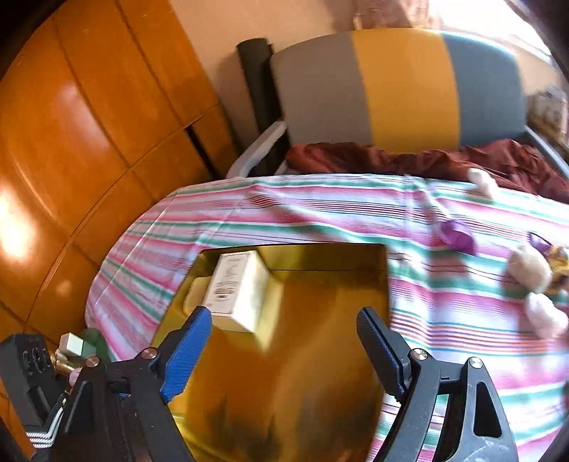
less depth (the spot at pixel 364,219 vs the spot at pixel 242,399) = The spot at pixel 242,399
the spot at pixel 446,169 observed depth = 312 mm
the spot at pixel 154,212 observed depth = 659 mm
depth order the spot at pixel 270,100 vs the spot at pixel 223,104 - farther = The spot at pixel 223,104
camera depth of the spot at pixel 117,207 = 680 mm
the spot at pixel 242,399 to the spot at pixel 270,100 straight line = 1102 mm
spatial distance the spot at pixel 117,207 to the spot at pixel 446,169 = 1042 mm
